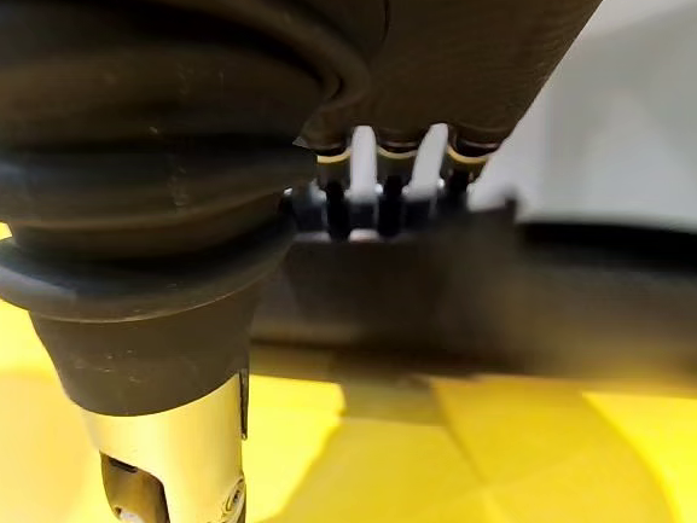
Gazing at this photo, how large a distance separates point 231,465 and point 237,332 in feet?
0.104

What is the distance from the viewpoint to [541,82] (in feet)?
0.273

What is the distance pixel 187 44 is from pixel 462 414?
0.408 ft

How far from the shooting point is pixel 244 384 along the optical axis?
0.074 metres

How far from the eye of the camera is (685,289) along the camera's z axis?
0.400ft

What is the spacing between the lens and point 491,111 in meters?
0.089

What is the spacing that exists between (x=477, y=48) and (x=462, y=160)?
0.046m

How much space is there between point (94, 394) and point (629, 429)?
0.148 m

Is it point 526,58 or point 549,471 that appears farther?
point 549,471

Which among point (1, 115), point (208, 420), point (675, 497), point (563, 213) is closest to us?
point (1, 115)

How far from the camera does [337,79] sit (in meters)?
0.066

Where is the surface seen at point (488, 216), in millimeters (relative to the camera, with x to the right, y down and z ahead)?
(49, -16, 130)

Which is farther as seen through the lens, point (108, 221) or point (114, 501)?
point (114, 501)

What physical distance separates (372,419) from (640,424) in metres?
0.086

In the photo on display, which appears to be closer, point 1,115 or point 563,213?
point 1,115

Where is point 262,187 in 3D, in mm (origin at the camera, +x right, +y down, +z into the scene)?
(-13, -11, 56)

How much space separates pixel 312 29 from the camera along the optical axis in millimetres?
53

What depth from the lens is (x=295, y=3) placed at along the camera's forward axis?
50 mm

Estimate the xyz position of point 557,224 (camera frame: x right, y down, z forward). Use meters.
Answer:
(0.075, -0.013, 0.133)

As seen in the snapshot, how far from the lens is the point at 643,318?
4.89 inches

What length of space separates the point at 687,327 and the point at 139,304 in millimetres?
160

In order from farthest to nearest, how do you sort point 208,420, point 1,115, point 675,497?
point 675,497 > point 208,420 > point 1,115

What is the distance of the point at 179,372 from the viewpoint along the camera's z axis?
60 millimetres
